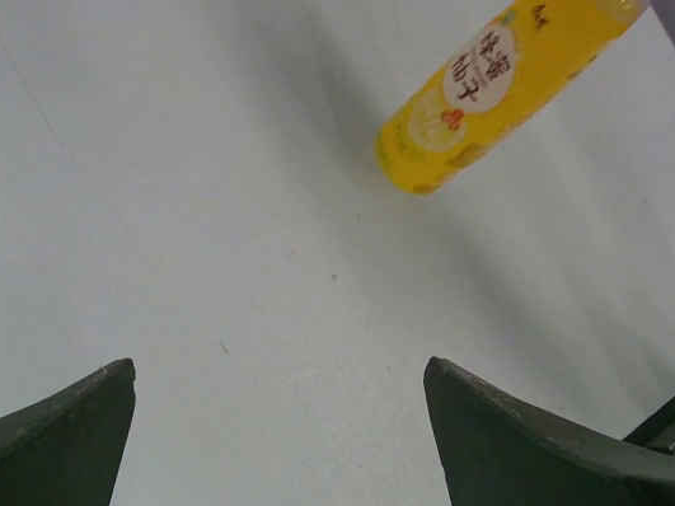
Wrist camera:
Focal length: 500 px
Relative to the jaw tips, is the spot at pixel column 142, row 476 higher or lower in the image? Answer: lower
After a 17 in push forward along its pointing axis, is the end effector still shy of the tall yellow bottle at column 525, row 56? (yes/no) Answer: no
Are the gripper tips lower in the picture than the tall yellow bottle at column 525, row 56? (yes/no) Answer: yes
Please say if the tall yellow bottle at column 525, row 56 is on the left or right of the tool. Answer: right
